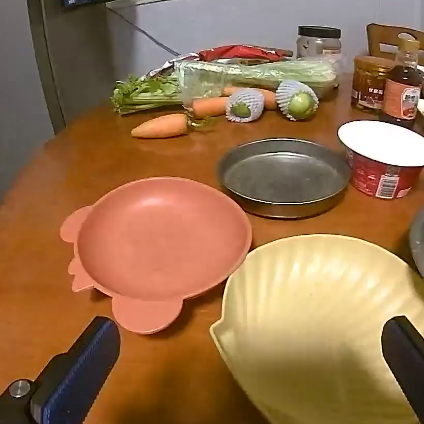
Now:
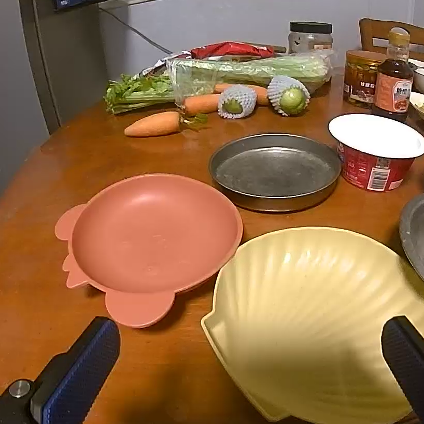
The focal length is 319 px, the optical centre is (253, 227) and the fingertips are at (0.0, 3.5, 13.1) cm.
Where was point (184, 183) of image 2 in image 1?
[192, 186]
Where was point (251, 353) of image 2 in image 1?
[259, 361]
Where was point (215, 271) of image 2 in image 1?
[224, 277]
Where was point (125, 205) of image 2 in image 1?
[132, 207]
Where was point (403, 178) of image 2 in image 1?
[411, 186]
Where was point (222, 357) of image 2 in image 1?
[230, 365]
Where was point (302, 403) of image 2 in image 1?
[311, 413]
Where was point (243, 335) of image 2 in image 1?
[252, 342]
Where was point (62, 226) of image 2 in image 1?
[67, 228]
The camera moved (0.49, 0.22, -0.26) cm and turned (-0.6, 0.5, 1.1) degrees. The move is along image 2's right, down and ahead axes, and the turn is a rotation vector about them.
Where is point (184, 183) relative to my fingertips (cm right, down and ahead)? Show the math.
Match in image 1: (192, 186)
Lens distortion: small
With the camera's turn undone = (192, 186) rotated by (0.6, -0.5, -1.1) degrees = (188, 184)
Shift in x = 188 - 184 = 4 px, too small to triangulate
Depth ≈ 29.2 cm
Right of the camera ≈ -6.5 cm
Down from the camera ≈ -4.1 cm
Offset = (right, down, depth) - fingertips = (-6.5, -4.1, 29.2) - (0.0, 3.5, 13.1) = (-6.5, -7.6, 16.1) cm
Would the fingertips close on that exact spot? no
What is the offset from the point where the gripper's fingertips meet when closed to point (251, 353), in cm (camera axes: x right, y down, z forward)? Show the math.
Match in image 1: (259, 361)
Lens distortion: too large to triangulate
Depth ≈ 18.1 cm
Right of the camera ≈ -0.1 cm
Down from the camera ≈ 7.6 cm
Offset = (right, down, depth) - fingertips = (-0.1, 7.6, 18.1) - (0.0, 3.5, 13.1) = (-0.1, 4.1, 5.0) cm
Would the fingertips close on that exact spot? no
